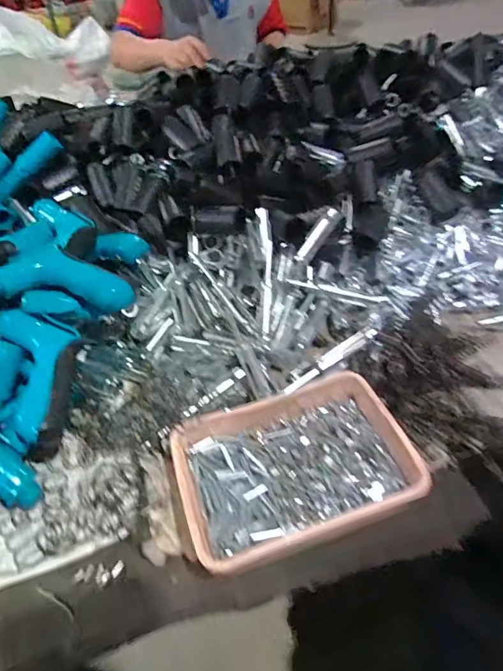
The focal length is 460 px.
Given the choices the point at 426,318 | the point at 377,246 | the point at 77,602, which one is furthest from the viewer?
the point at 377,246

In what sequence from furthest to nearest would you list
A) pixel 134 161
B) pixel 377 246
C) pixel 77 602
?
pixel 134 161 > pixel 377 246 > pixel 77 602

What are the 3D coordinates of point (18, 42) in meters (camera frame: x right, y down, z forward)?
(-0.790, -0.991, 1.542)

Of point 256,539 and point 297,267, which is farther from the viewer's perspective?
point 297,267

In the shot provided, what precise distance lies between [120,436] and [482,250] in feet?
1.640

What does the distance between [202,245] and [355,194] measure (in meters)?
0.231

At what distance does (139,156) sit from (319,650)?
794mm

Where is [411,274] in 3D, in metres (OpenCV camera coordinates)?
(0.204, -0.078, 0.581)

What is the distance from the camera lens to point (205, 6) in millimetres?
1395

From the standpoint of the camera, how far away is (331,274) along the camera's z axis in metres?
0.594

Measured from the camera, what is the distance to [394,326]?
1.800 feet

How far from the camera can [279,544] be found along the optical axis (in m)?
0.363

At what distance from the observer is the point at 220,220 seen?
56.8 cm

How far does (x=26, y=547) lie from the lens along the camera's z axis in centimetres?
39.2

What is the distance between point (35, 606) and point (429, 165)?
68.1cm

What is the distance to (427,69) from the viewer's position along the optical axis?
0.706 m

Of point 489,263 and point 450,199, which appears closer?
point 489,263

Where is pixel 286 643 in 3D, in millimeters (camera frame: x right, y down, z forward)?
(66, 584, 865)

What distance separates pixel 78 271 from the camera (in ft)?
1.585

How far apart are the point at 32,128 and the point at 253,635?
38.25 inches

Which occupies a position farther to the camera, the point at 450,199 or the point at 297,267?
the point at 450,199

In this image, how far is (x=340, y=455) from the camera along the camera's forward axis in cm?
43.1

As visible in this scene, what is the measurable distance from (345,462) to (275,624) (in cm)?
63.7
